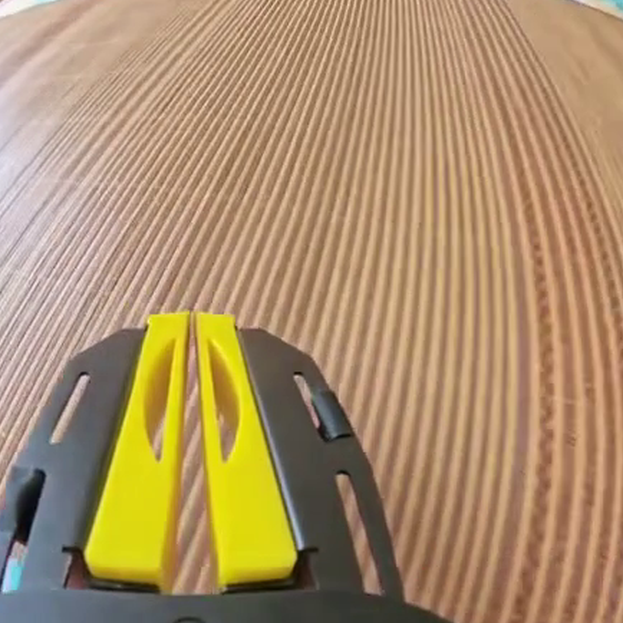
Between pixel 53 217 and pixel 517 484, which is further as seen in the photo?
pixel 53 217

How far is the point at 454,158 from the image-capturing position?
0.277 m

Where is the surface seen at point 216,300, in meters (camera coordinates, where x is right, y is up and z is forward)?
(-0.051, 0.006, 0.214)

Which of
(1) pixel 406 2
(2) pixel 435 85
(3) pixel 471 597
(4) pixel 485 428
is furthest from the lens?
(1) pixel 406 2

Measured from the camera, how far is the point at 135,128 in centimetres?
30.8

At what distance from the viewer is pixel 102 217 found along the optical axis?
0.250 m

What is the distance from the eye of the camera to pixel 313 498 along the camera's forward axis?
0.071m

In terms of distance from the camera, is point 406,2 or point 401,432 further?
point 406,2

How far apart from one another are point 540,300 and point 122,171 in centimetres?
29.6

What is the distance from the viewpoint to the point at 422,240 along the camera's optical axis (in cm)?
23.7

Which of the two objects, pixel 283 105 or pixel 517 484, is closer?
pixel 517 484

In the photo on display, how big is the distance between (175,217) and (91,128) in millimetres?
169

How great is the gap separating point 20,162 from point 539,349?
16.81 inches

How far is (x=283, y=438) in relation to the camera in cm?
8.1

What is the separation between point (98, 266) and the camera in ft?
0.745

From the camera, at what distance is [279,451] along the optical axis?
0.078 m

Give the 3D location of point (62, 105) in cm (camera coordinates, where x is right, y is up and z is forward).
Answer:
(-25.2, 22.9, 34.5)

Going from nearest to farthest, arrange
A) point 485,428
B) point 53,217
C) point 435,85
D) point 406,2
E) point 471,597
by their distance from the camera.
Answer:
point 471,597 < point 485,428 < point 53,217 < point 435,85 < point 406,2

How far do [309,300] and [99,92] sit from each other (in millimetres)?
337

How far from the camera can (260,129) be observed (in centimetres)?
29.4

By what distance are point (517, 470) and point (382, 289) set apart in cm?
11.1

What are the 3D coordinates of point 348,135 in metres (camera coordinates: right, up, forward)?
(0.032, 0.129, 0.290)

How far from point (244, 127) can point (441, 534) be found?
0.966ft
